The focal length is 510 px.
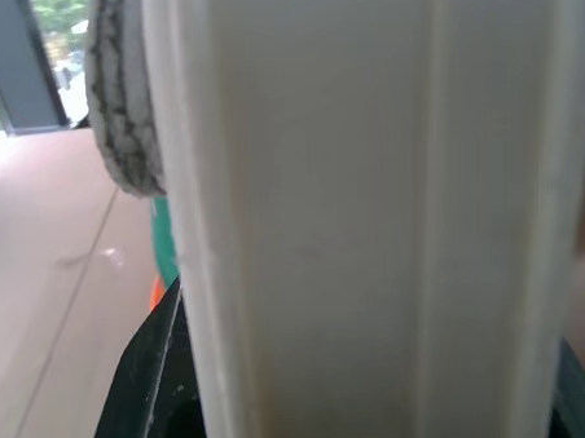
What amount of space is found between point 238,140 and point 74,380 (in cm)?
28.1

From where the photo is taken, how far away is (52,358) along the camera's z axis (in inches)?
11.99

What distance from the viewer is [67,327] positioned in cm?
32.5

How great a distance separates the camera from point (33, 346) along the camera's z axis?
0.314 metres

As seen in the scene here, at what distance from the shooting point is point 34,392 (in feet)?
0.934

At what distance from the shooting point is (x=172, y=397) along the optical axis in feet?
0.201

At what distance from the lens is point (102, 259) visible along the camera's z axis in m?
0.380

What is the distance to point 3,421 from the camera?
270mm

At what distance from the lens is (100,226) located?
0.416m

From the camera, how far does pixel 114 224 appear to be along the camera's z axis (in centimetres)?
41.8

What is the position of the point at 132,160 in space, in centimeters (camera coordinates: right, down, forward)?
(-2.0, -0.7, 6.5)

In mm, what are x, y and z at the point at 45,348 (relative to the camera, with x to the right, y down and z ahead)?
(-153, 80, 311)

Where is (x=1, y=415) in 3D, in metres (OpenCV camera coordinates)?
(-0.159, 0.108, 0.274)
